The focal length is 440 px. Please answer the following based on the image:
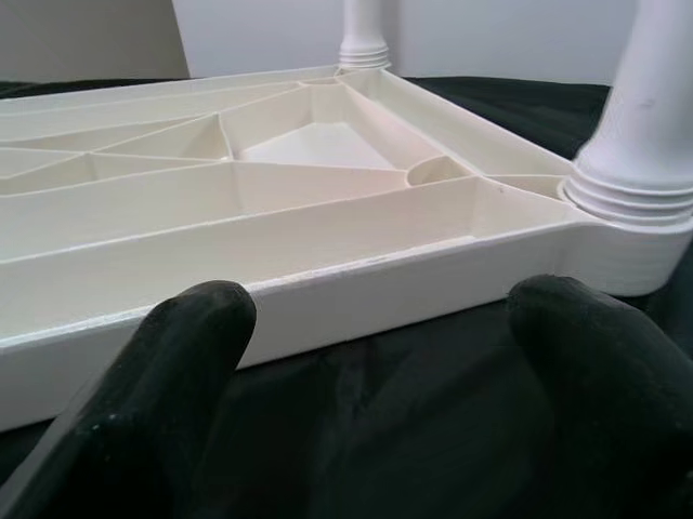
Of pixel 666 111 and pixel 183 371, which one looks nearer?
pixel 183 371

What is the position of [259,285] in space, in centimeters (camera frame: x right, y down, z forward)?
(-2.5, 0.9, 12.9)

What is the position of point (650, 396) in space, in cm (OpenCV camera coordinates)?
(4.3, 2.0, 6.1)

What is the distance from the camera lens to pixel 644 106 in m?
0.144

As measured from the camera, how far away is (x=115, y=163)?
0.737ft

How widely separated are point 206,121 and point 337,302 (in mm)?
192

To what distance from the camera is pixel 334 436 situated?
0.417 ft

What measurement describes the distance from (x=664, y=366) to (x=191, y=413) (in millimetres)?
70

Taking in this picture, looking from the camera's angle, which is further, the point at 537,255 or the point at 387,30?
the point at 387,30

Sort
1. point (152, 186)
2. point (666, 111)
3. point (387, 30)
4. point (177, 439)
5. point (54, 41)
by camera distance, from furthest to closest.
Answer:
point (54, 41)
point (387, 30)
point (152, 186)
point (666, 111)
point (177, 439)

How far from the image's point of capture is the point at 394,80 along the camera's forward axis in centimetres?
36.2

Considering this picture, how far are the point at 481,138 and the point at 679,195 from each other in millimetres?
117

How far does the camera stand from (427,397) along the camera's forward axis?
137 mm

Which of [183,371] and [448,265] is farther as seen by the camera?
[448,265]

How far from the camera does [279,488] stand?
0.115 m

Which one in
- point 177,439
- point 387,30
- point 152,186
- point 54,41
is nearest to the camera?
point 177,439

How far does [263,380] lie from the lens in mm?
145

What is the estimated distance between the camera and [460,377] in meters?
0.142

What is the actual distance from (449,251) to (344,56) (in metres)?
0.385

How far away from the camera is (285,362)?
15.0 cm

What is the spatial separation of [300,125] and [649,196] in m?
0.269

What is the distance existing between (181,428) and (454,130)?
0.254 metres

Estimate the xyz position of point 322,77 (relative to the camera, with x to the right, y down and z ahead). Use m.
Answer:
(-0.022, -0.164, 0.406)
